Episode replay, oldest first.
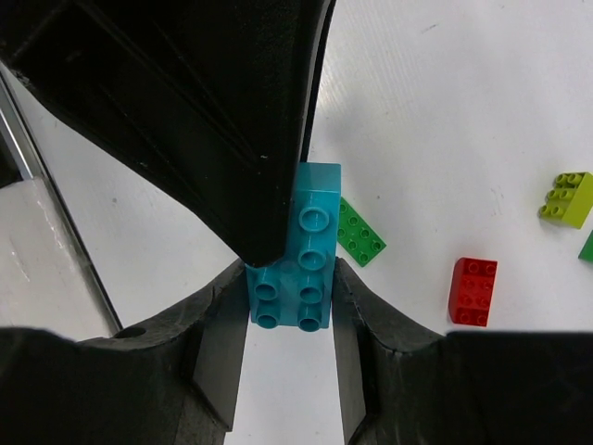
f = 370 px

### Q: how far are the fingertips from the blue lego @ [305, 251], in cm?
~2.7 cm

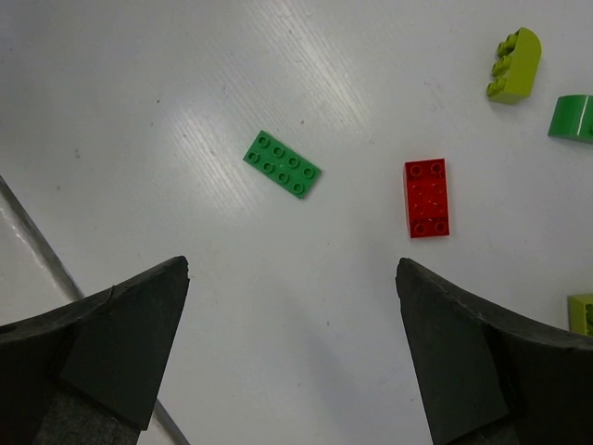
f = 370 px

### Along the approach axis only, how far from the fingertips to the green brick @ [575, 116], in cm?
~16.2 cm

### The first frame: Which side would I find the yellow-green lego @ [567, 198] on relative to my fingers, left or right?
right

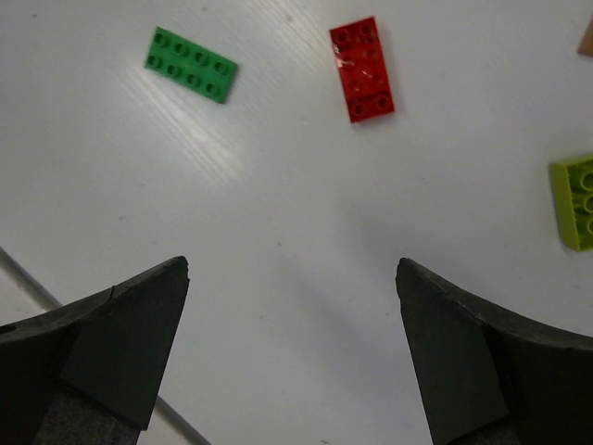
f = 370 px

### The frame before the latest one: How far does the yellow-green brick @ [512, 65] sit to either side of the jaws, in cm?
right 15.9 cm

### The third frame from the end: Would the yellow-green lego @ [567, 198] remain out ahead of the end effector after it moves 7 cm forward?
yes

